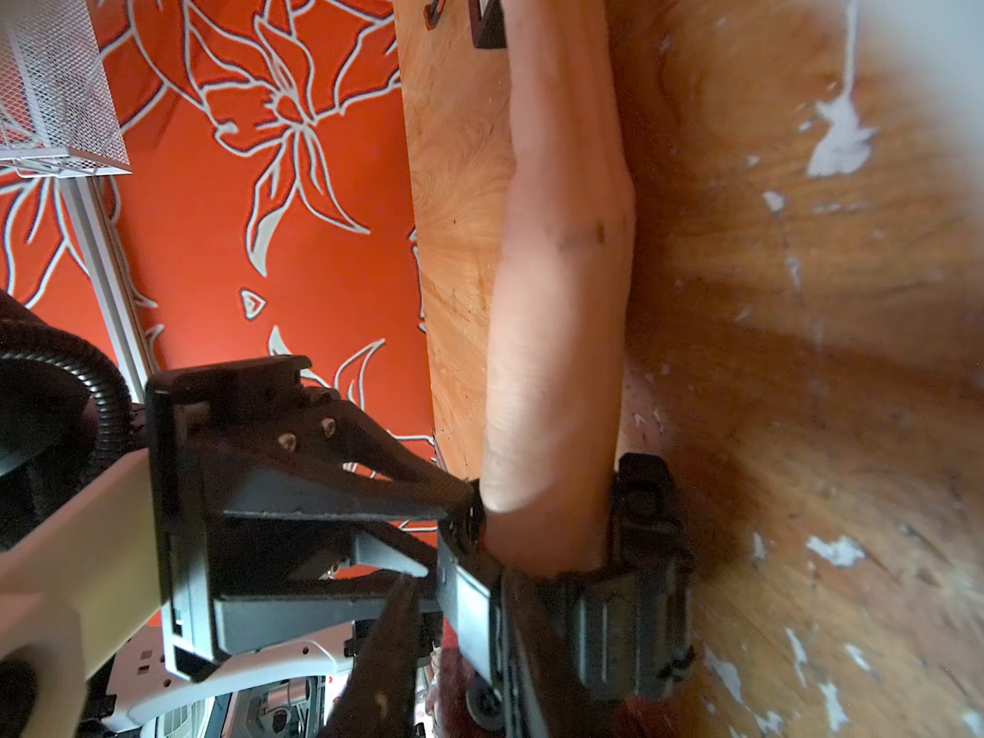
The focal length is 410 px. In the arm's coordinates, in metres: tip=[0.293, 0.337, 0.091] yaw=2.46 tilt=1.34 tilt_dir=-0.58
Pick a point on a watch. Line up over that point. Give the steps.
Watch: pixel (642, 575)
Going straight down, the gripper lands at: (595, 564)
Error right in the image ~ 0.006 m
Error up in the image ~ 0.001 m
Image right, in the arm's axes = (cos(yaw), sin(yaw)) = (cos(2.46), sin(2.46)) = (-0.777, 0.630)
Image up, in the arm's axes = (-sin(yaw), cos(yaw)) = (-0.630, -0.777)
Move = error right * image right + error up * image up = 0.006 * (-0.777, 0.630) + 0.001 * (-0.630, -0.777) = (-0.005, 0.003) m
Target = tip + move = (0.293, 0.337) + (-0.005, 0.003) = (0.288, 0.340) m
Distance to move = sqrt((-0.005)**2 + 0.003**2) = 0.006 m
Lined up before moving (within 0.02 m)? 0.006 < 0.02, so yes
